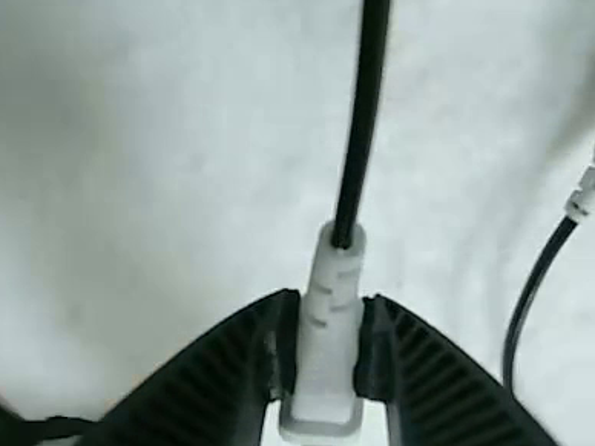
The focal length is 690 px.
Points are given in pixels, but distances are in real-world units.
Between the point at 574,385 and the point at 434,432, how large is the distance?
0.146m

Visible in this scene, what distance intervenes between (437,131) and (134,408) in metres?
0.117

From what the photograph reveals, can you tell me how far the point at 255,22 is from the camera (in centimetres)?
18.1

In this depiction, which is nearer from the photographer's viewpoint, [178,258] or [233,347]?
[233,347]

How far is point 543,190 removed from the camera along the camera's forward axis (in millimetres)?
193

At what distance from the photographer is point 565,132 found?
0.184 metres

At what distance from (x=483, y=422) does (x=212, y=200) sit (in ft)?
0.421

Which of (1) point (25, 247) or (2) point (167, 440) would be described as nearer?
(2) point (167, 440)

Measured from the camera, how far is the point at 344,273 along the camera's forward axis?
0.127 metres

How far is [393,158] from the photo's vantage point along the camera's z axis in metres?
0.194

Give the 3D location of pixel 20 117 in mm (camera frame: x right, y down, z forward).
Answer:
(-78, -30, 204)

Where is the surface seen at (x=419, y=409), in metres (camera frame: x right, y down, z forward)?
(0.018, 0.028, 0.103)

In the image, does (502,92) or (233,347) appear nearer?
(233,347)

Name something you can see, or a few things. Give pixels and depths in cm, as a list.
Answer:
- white two-prong plug [322, 350]: 13.0 cm

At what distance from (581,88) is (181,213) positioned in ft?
0.392

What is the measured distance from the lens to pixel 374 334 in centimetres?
12.5

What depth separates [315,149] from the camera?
199mm

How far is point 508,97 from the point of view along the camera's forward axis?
0.181m
